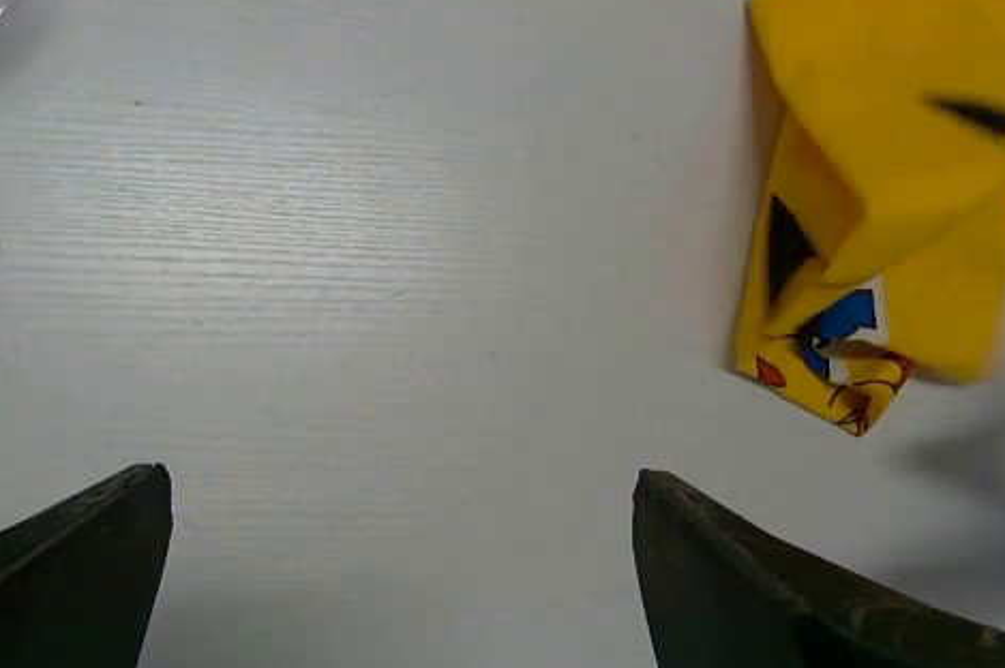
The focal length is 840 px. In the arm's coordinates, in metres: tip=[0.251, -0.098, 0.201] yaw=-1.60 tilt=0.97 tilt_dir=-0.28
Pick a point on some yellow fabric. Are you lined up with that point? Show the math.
Yellow fabric: pixel (961, 37)
Going straight down, the gripper lands at: (250, 455)
Error right in the picture ≈ 0.360 m
Error up in the picture ≈ 0.215 m
Picture right, in the arm's axes = (cos(yaw), sin(yaw)) = (cos(-1.60), sin(-1.60)) = (-0.029, -1.000)
Picture up, in the arm's axes = (-sin(yaw), cos(yaw)) = (1.000, -0.029)
Move = error right × picture right + error up × picture up = 0.360 × (-0.029, -1.000) + 0.215 × (1.000, -0.029) = (0.205, -0.366) m
New position = tip + move = (0.251, -0.098) + (0.205, -0.366) = (0.456, -0.464) m
Length of the move = √(0.205² + (-0.366)²) = 0.420 m
Lined up (within 0.02 m)? 0.420 ≥ 0.02, so no
